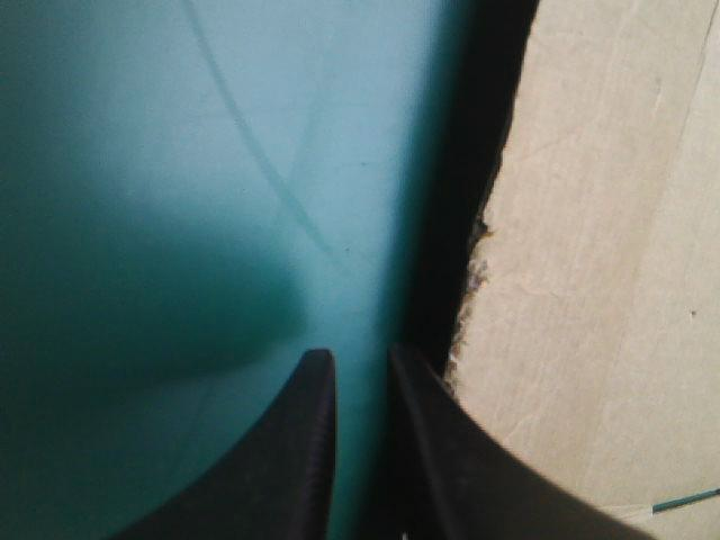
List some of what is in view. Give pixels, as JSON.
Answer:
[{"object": "board", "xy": [608, 282]}]

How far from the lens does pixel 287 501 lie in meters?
0.066

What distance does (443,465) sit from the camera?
2.90 inches

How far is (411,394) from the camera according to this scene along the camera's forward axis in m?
0.094

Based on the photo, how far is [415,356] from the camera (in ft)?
0.363

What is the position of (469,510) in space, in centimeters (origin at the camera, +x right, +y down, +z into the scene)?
(1.3, 3.0, 6.2)

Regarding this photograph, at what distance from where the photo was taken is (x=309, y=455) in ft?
0.255

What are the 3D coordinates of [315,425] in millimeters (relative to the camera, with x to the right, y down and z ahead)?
(-6, 28, 86)

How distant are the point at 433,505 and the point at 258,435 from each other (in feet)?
0.097

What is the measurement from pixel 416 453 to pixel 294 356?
6.2cm

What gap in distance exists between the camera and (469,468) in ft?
0.238

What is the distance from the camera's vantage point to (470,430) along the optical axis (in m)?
0.083

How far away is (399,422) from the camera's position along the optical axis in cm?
9.9

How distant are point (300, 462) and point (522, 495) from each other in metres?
0.028
